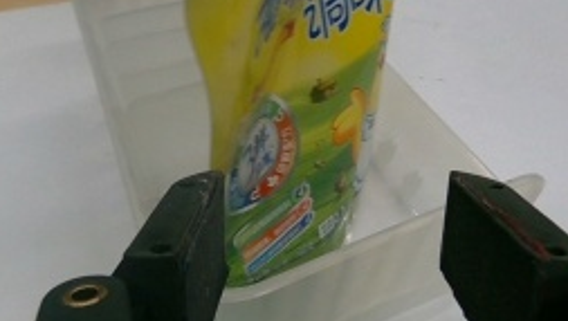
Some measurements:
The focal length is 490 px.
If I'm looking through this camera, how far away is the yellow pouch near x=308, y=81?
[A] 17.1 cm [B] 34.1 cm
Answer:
[A] 17.1 cm
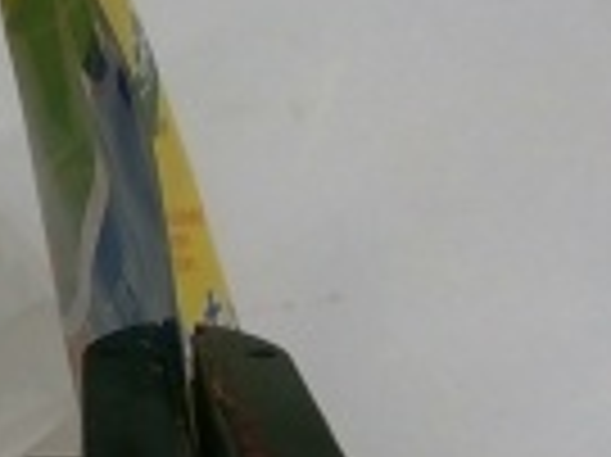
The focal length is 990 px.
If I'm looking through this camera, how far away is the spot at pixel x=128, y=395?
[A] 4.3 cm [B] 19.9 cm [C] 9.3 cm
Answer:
[C] 9.3 cm
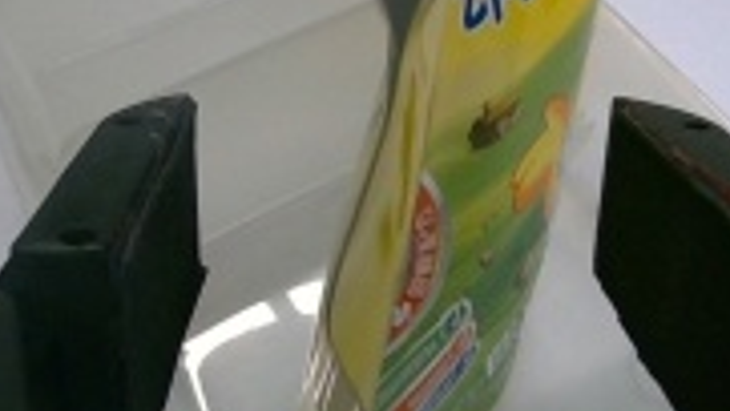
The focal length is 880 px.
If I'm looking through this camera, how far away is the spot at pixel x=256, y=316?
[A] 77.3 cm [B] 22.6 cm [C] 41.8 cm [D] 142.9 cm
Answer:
[B] 22.6 cm
